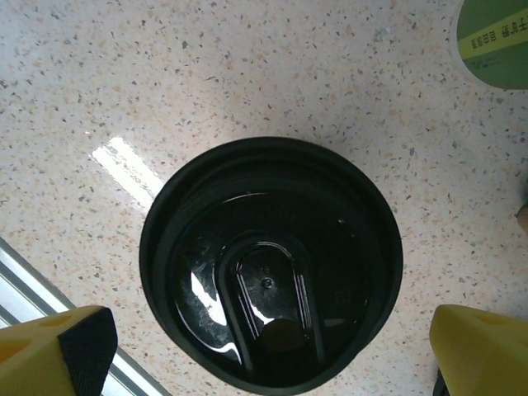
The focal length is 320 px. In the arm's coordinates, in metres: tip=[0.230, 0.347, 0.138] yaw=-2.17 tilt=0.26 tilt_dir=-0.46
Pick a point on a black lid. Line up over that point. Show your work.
Black lid: pixel (207, 207)
Going straight down, the gripper lands at: (270, 306)
Offset right in the image ≈ -0.017 m
Offset up in the image ≈ 0.032 m
Image right, in the arm's axes = (cos(yaw), sin(yaw)) = (cos(-2.17), sin(-2.17)) = (-0.564, -0.826)
Image up, in the arm's axes = (-sin(yaw), cos(yaw)) = (0.826, -0.564)
Move = offset right × image right + offset up × image up = -0.017 × (-0.564, -0.826) + 0.032 × (0.826, -0.564) = (0.036, -0.004) m
New position = tip + move = (0.230, 0.347) + (0.036, -0.004) = (0.266, 0.343) m
Length of the move = √(0.036² + (-0.004)²) = 0.036 m
Lined up before the move (within 0.02 m)? 0.036 ≥ 0.02, so no
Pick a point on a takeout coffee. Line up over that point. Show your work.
Takeout coffee: pixel (271, 260)
Going straight down, the gripper lands at: (270, 306)
Offset right in the image ≈ 0.001 m
Offset up in the image ≈ 0.015 m
Image right, in the arm's axes = (cos(yaw), sin(yaw)) = (cos(-2.17), sin(-2.17)) = (-0.564, -0.826)
Image up, in the arm's axes = (-sin(yaw), cos(yaw)) = (0.826, -0.564)
Move = offset right × image right + offset up × image up = 0.001 × (-0.564, -0.826) + 0.015 × (0.826, -0.564) = (0.012, -0.009) m
New position = tip + move = (0.230, 0.347) + (0.012, -0.009) = (0.242, 0.338) m
Length of the move = √(0.012² + (-0.009)²) = 0.015 m
Lined up before the move (within 0.02 m)? 0.015 < 0.02, so yes
